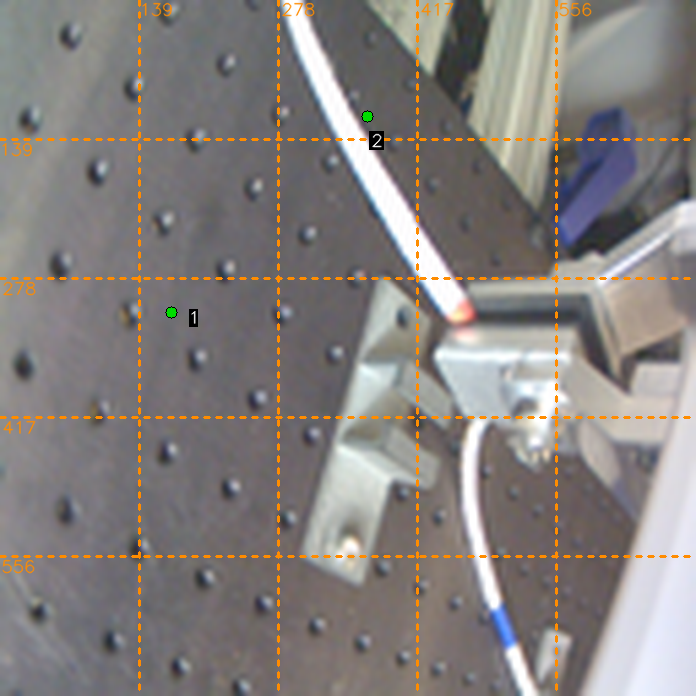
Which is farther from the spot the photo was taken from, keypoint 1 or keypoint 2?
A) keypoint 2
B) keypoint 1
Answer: A
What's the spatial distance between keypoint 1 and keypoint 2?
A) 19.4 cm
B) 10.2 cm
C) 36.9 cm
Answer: B
